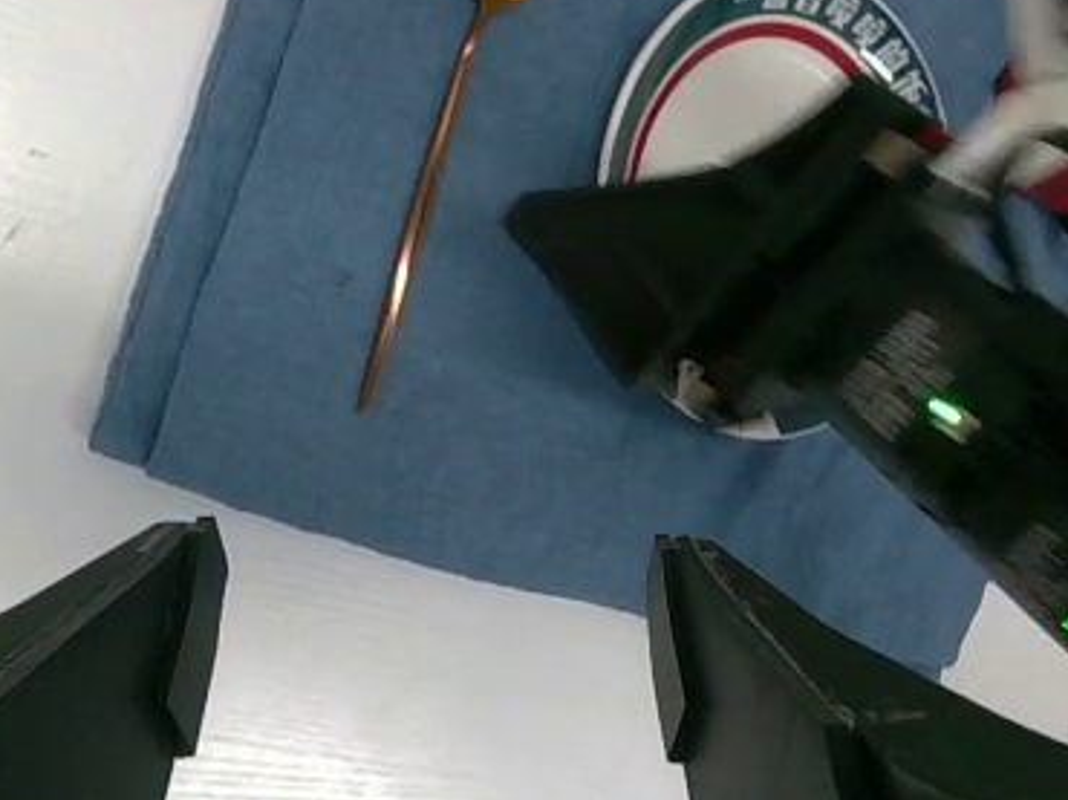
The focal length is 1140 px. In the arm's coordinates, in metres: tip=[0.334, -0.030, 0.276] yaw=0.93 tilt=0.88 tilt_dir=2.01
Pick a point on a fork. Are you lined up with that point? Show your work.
Fork: pixel (437, 131)
Going straight down, the gripper lands at: (71, 382)
Offset right in the image ≈ 0.131 m
Offset up in the image ≈ 0.087 m
Image right, in the arm's axes = (cos(yaw), sin(yaw)) = (cos(0.93), sin(0.93)) = (0.598, 0.802)
Image up, in the arm's axes = (-sin(yaw), cos(yaw)) = (-0.802, 0.598)
Move = offset right × image right + offset up × image up = 0.131 × (0.598, 0.802) + 0.087 × (-0.802, 0.598) = (0.009, 0.157) m
New position = tip + move = (0.334, -0.030) + (0.009, 0.157) = (0.343, 0.127) m
Distance to move = √(0.009² + 0.157²) = 0.157 m
Lined up (within 0.02 m)? 0.157 ≥ 0.02, so no
